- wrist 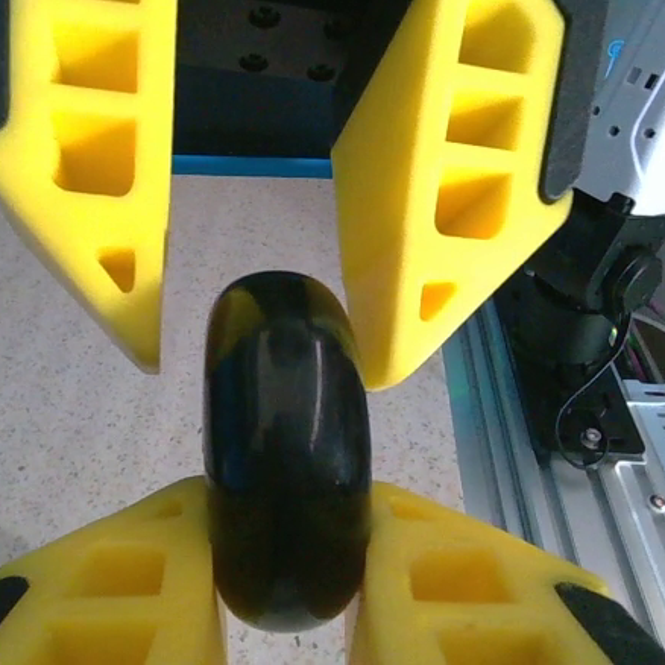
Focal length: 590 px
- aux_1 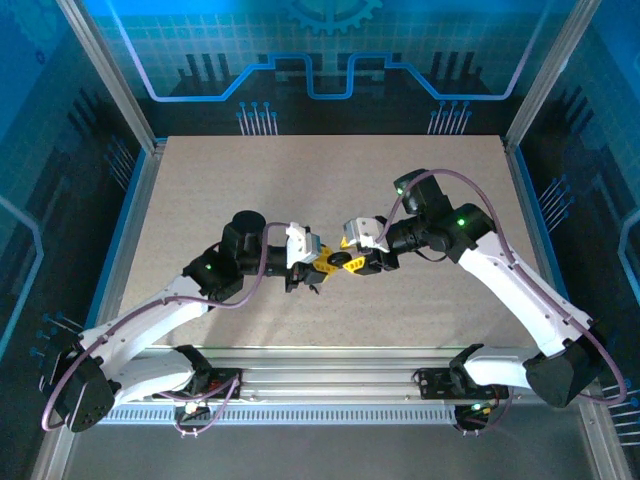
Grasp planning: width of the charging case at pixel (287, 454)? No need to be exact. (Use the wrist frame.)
2 cm.
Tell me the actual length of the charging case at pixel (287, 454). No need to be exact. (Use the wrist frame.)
4 cm.
